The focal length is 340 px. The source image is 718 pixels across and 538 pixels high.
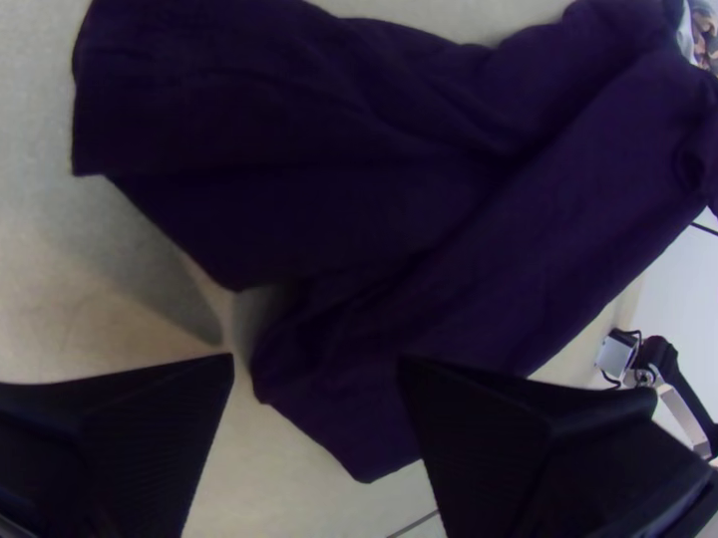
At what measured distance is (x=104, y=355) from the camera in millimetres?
90

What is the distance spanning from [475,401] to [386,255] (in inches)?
2.42

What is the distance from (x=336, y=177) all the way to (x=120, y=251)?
2.78 inches

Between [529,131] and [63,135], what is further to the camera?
[529,131]

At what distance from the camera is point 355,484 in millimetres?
190

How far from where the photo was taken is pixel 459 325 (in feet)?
0.488

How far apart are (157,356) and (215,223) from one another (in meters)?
0.053

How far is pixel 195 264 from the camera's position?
0.101 m

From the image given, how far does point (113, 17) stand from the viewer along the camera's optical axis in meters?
0.055

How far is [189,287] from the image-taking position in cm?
10.1

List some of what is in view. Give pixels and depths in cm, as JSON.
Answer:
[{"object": "t-shirt", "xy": [477, 238], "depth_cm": 13.5}]

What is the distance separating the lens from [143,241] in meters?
0.089

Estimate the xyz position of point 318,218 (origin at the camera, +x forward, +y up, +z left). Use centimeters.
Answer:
(10.2, 1.5, 1.2)

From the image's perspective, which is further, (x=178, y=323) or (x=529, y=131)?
(x=529, y=131)

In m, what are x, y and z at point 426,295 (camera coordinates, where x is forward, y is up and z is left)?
(0.136, -0.010, -0.027)

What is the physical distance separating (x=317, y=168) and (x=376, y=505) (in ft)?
0.793

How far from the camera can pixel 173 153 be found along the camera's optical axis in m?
0.078

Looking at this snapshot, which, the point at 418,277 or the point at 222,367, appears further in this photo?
the point at 418,277
